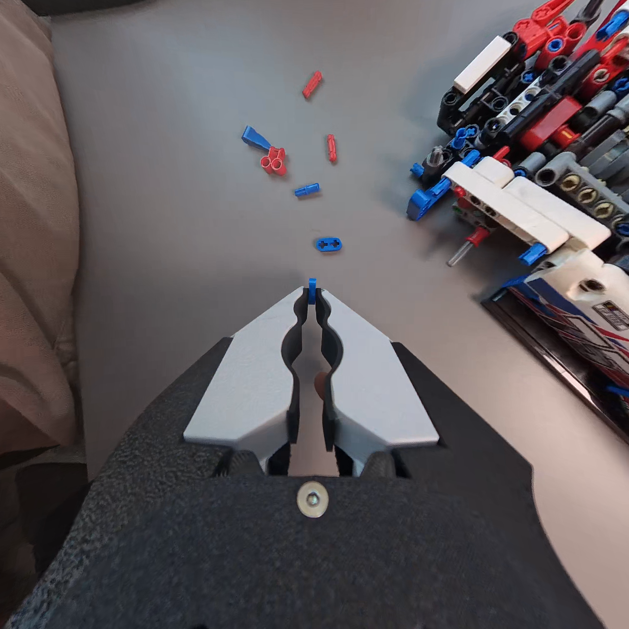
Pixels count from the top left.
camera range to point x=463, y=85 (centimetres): 12.1
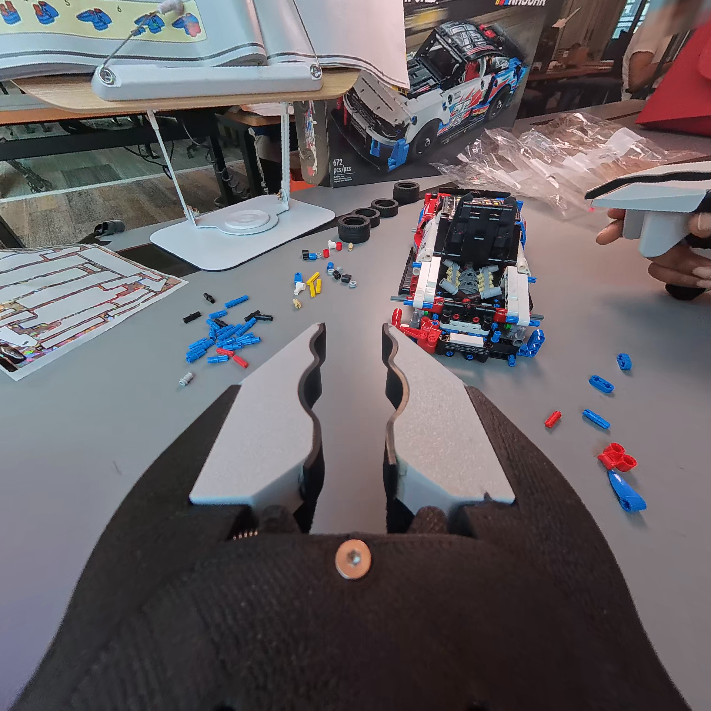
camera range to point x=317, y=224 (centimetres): 42.9
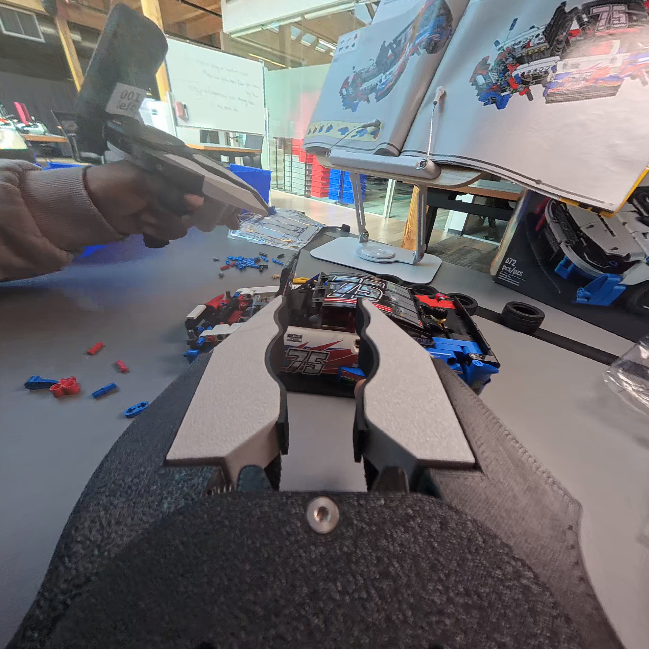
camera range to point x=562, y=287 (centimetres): 38.3
